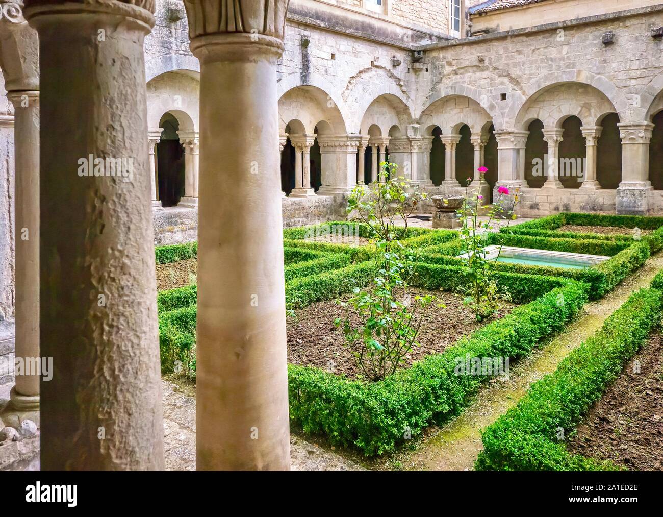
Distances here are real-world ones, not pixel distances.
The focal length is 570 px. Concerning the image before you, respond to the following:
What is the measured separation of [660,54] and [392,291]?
968cm

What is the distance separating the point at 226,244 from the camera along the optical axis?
7.20ft

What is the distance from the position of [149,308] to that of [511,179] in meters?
14.6

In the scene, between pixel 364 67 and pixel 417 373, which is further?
pixel 364 67

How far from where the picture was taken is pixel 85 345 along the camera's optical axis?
5.93 ft

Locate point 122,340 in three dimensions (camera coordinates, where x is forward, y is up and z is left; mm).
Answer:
(1865, -269, 685)

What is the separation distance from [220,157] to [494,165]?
1733cm

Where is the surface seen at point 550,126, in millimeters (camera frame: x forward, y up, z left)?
(15000, 3470, -5764)

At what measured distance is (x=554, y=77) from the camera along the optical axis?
46.8 feet

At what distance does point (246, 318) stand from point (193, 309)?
3.90 m

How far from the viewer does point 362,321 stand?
600cm

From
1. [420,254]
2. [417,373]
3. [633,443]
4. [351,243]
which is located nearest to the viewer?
[633,443]

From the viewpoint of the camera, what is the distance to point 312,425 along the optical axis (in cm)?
401

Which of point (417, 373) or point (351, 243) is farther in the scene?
point (351, 243)

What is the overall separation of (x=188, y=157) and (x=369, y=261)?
5.58 metres

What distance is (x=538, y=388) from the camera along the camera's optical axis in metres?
3.96

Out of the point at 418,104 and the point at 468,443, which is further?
the point at 418,104

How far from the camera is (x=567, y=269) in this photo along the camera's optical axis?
7.64 metres

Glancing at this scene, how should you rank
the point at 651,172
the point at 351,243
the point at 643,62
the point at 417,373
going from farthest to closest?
the point at 651,172
the point at 643,62
the point at 351,243
the point at 417,373

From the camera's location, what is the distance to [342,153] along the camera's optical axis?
14.8m

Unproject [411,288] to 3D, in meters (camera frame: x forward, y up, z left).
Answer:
(7.95, -0.42, -1.12)

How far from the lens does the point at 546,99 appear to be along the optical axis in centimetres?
1494

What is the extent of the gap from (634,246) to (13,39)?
29.4ft
